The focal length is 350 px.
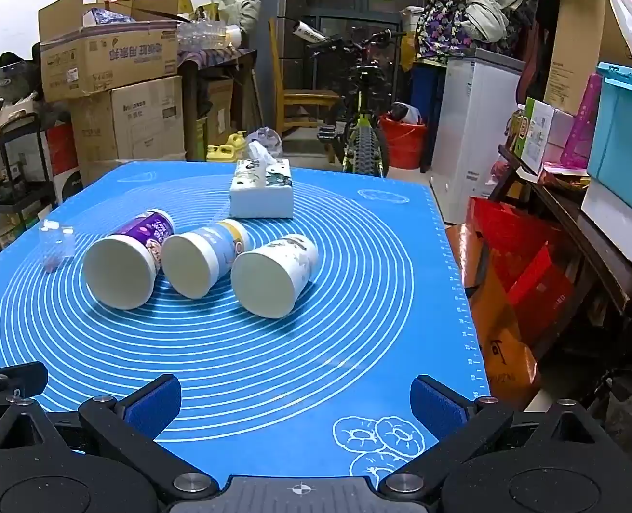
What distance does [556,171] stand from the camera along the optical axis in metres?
0.753

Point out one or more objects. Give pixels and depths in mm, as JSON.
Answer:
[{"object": "blue cup", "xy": [201, 258], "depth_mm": 332}, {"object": "white cup", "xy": [273, 275], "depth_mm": 314}, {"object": "purple cup", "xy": [126, 265], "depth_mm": 311}]

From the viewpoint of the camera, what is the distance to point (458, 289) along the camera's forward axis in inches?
15.72

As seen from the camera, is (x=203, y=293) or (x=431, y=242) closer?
(x=203, y=293)

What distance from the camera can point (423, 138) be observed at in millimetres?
2111

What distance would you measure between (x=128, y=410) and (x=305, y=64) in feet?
10.561

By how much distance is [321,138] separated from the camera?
1.315m

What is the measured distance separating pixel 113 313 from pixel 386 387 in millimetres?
275

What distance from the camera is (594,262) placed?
1.714ft

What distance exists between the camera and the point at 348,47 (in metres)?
1.377

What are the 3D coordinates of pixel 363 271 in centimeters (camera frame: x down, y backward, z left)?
(1.8, -41.7, -5.5)

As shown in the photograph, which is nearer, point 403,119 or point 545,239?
point 545,239

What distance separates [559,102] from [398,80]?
1.711 metres

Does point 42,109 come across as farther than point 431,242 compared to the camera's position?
Yes

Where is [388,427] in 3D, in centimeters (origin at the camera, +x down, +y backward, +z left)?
(12.6, -24.5, -5.6)

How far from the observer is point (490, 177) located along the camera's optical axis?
1.304 meters

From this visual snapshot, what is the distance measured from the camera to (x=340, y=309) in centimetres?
35.7

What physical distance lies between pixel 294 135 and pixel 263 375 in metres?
2.468
